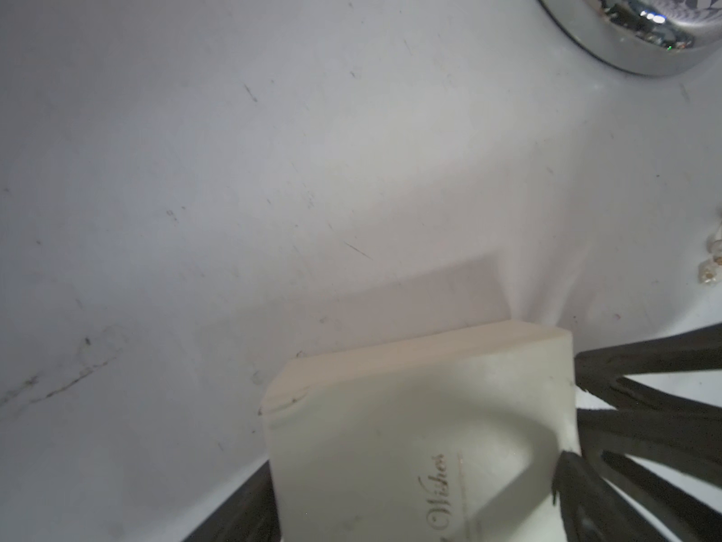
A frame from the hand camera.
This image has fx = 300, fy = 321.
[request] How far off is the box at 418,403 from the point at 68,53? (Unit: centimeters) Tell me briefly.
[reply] 14.6 cm or so.
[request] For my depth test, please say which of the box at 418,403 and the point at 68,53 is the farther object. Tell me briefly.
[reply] I think the point at 68,53.
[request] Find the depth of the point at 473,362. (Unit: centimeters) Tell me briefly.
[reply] About 8.0 cm.
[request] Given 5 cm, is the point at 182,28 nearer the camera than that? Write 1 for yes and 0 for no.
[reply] 0
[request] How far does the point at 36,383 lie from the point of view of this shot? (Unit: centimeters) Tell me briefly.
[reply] It's about 10.4 cm away.
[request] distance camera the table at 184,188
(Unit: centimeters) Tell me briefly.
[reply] 11.0 cm, roughly.
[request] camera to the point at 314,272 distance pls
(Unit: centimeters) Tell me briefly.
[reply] Roughly 11.6 cm from the viewpoint.
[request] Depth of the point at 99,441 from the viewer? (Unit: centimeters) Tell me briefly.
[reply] Its depth is about 10.6 cm.
